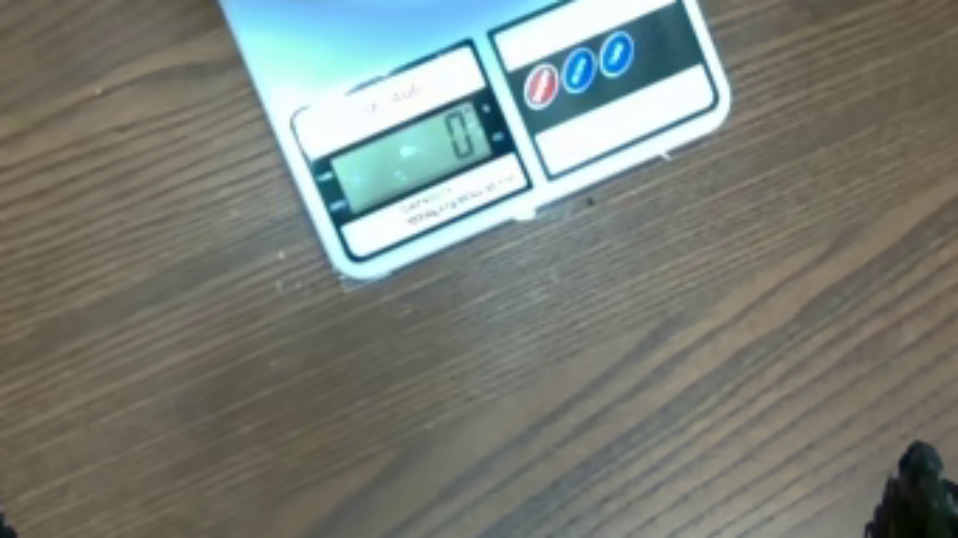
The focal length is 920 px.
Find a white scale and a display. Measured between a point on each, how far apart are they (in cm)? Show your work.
White scale: pixel (466, 99), depth ≈ 31.3 cm
Display: pixel (409, 159), depth ≈ 31.2 cm
Difference across the image ≈ 2.8 cm
Depth difference = 31.3 - 31.2 = 0.1 cm
Total distance = sqrt(difference across the image^2 + depth difference^2) = sqrt(2.8^2 + 0.1^2) = 2.8 cm
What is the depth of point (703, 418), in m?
0.332
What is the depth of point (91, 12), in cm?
32.7
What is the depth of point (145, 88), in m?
0.327
